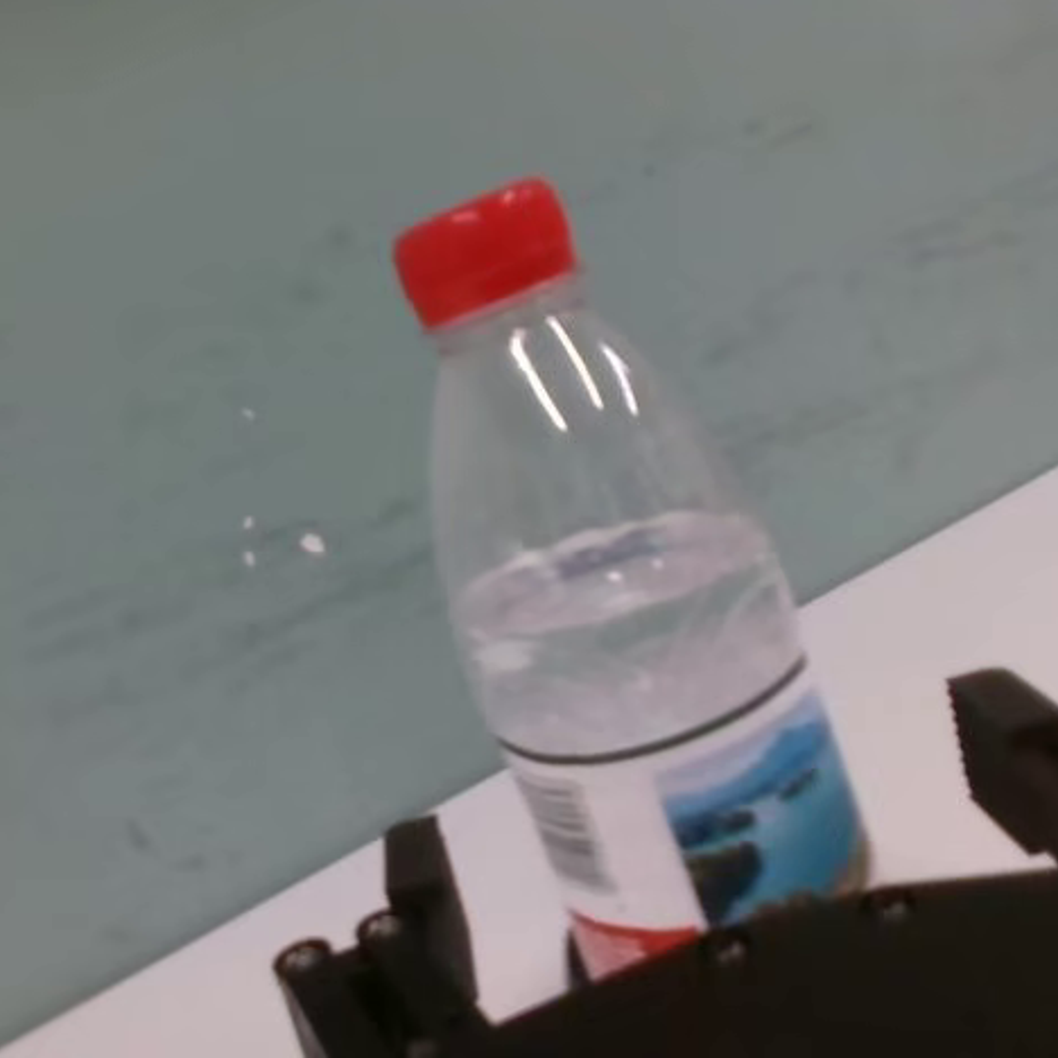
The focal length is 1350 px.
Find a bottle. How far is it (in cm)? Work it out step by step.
Position in the image: (620, 606)
Endpoints: (451, 616), (750, 513)
Size in the image = √((750 - 451)² + (616 - 513)²) = 316 px
True size ≈ 6.0 cm
Depth = focal length · true size / size in the image = 1350 · 6.0 / 316 = 25.6 cm
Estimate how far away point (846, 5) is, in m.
0.631
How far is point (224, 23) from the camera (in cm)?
51.4
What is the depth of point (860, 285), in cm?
64.6
